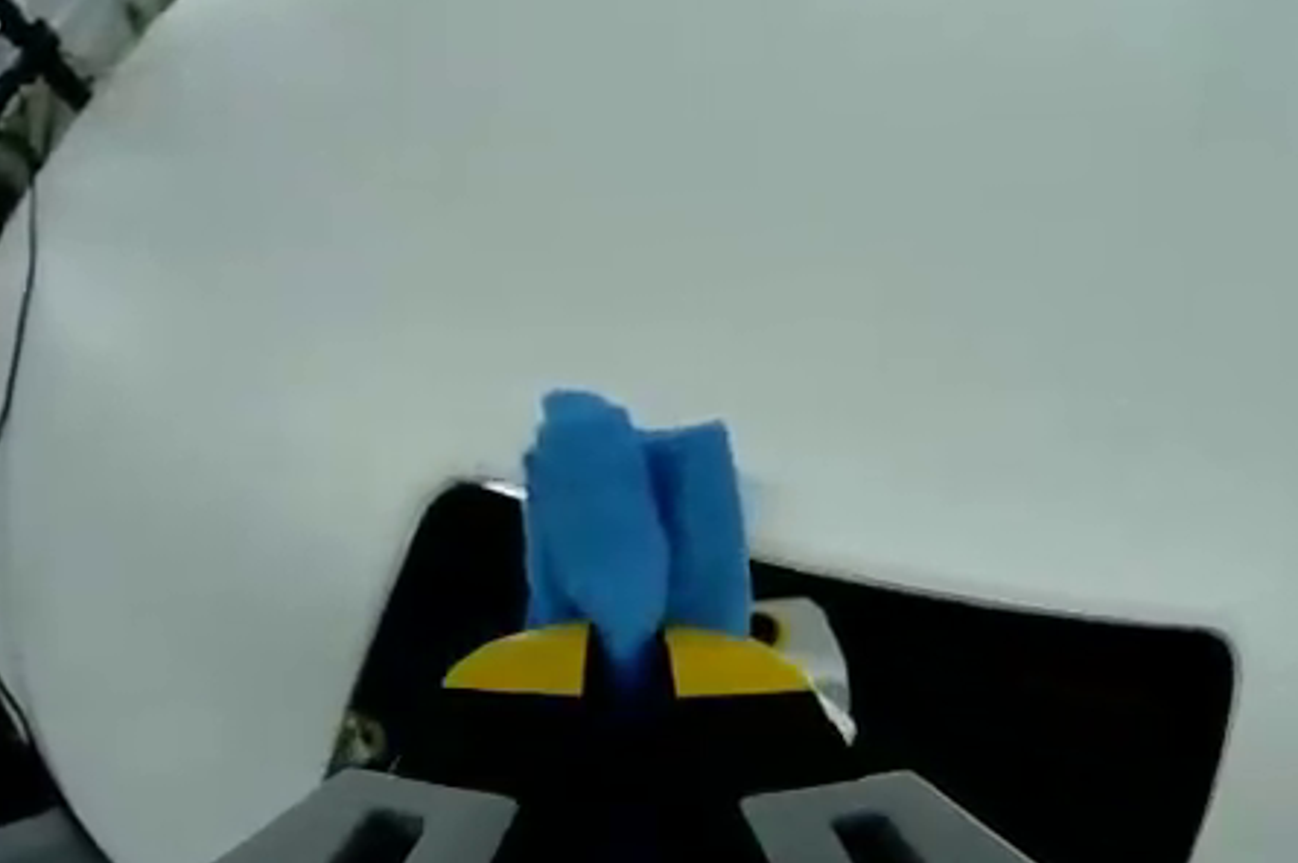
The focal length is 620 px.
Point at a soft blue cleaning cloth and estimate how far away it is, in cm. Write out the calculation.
Location: (631, 511)
Edge pixels: (526, 529), (742, 529)
Span in the image = 742 - 526 = 216 px
Actual span ≈ 4.2 cm
Distance from the camera = focal length × actual span / span in the image = 620 × 4.2 / 216 = 12.1 cm
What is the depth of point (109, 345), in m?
0.23
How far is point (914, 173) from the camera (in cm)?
17.0
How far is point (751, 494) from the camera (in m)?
0.14
